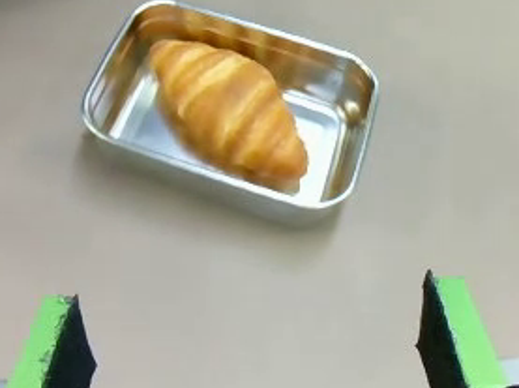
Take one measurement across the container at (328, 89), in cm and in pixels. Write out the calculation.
Real span ≈ 12.4 cm
Opposite edges: (204, 189), (256, 25)
Apparent span = sqrt((256 - 204)^2 + (189 - 25)^2) = 172 px
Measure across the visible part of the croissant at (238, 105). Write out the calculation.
Real span ≈ 7.4 cm
Opposite edges: (183, 133), (277, 86)
Apparent span = sqrt((277 - 183)^2 + (133 - 86)^2) = 105 px
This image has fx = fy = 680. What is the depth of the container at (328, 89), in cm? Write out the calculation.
Depth = focal length * real span / apparent span = 680 * 12.4 / 172 = 49.0 cm
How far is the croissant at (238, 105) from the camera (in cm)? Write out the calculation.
Depth = focal length * real span / apparent span = 680 * 7.4 / 105 = 47.9 cm
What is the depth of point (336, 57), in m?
0.483
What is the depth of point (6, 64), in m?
0.514
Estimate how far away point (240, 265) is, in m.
0.445
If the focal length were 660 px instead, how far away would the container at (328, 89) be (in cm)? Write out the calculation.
Depth = focal length * real span / apparent span = 660 * 12.4 / 172 = 47.6 cm
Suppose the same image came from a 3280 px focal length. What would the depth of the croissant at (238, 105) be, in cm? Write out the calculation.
Depth = focal length * real span / apparent span = 3280 * 7.4 / 105 = 231.2 cm
